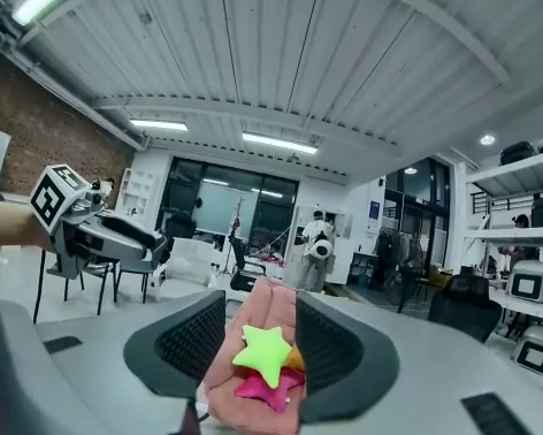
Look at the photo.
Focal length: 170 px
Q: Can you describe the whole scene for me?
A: This is a wide-angle view of a busy indoor workspace with a ribbed white ceiling, a brick wall on the left and shelving on the right. Chairs are scattered around the room and a person in light clothing stands in the background. In front, two dark gripper fingers are positioned around star-shaped objects in a pink container.
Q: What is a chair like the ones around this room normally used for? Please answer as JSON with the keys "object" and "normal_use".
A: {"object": "chair", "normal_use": "sitting on"}
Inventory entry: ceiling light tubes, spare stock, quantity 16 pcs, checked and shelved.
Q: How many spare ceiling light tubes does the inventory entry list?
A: The entry lists 16 pcs of spare ceiling light tubes.
Q: whats closer to the camera the spot at pixel 366,104 or the spot at pixel 183,228
A: the spot at pixel 366,104
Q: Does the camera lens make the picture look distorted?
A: Yes, the wide-angle lens makes straight lines, such as the ceiling beams, look curved.
Q: Straight-line distance, the green star at pixel 264,350 to the spot at pixel 183,228?
A: 2.47 m
Q: Okay, how far behind the green star at pixel 264,350 does the spot at pixel 417,229 sit?
A: 3.67 m
